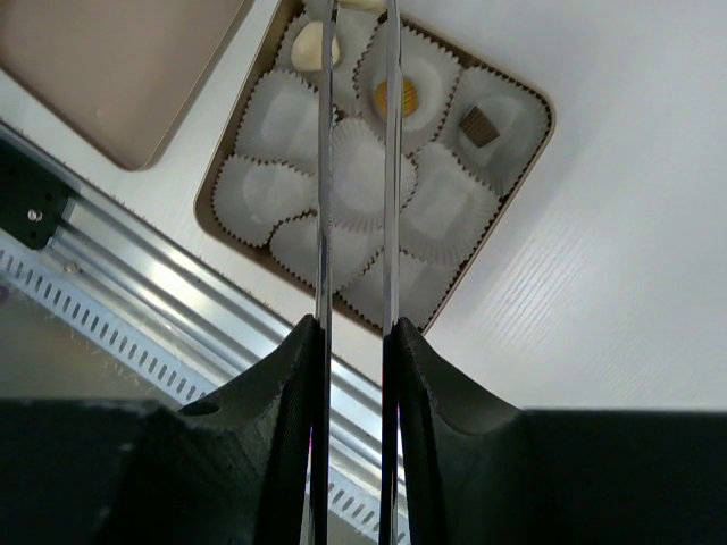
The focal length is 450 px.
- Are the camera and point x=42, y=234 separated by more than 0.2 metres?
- Yes.
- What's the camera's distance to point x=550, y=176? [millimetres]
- Point x=550, y=176 sits about 311 millimetres away.
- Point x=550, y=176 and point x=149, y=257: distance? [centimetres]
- I get 33.2 centimetres.
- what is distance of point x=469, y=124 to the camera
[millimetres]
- That's 298 millimetres.
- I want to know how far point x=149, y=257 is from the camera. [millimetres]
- Somewhere near 386 millimetres.
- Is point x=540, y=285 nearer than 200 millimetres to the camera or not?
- No.
